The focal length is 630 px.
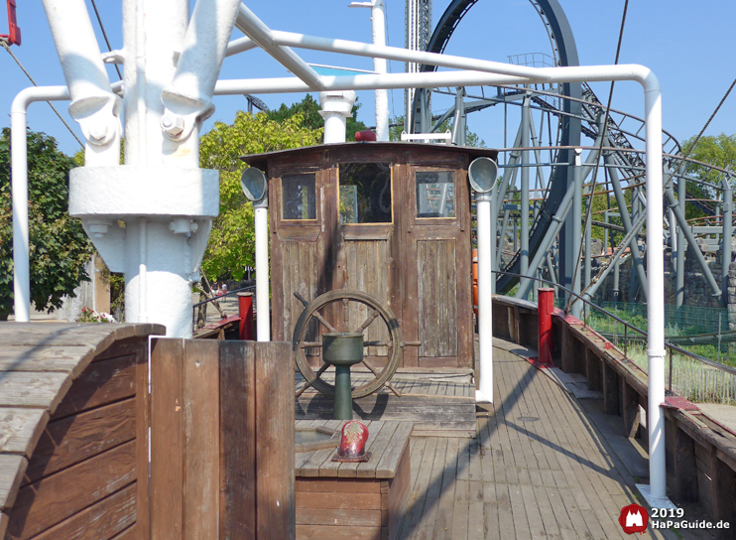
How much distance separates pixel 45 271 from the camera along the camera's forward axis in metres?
9.59

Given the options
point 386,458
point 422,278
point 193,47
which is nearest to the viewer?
point 193,47

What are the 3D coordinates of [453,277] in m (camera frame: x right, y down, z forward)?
(0.84, 0.07, 6.22)

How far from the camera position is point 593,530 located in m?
3.69

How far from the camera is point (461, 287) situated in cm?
621

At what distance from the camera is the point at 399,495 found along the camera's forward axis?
148 inches

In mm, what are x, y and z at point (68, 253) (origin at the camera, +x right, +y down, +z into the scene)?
(-4707, -258, 9961)

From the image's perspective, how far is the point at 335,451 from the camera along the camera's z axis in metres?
3.64

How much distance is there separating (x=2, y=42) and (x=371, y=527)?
463 centimetres

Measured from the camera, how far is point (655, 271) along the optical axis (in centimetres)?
427

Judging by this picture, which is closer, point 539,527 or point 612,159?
point 539,527

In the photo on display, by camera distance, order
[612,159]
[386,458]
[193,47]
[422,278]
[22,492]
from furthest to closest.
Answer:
[612,159] > [422,278] > [386,458] > [193,47] > [22,492]

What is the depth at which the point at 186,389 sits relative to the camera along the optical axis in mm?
1856

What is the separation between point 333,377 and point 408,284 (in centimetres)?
118

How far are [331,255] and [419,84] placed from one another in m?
2.35

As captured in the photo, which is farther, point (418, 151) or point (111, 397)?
point (418, 151)

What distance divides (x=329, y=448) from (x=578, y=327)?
16.4ft

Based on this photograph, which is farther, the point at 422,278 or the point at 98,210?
the point at 422,278

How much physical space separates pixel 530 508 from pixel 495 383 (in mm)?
3659

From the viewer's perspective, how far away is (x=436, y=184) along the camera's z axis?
632cm

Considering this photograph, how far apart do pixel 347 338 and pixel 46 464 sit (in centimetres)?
312

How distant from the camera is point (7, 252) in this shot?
9.10m

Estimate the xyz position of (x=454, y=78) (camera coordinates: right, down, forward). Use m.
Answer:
(0.58, -1.27, 4.20)
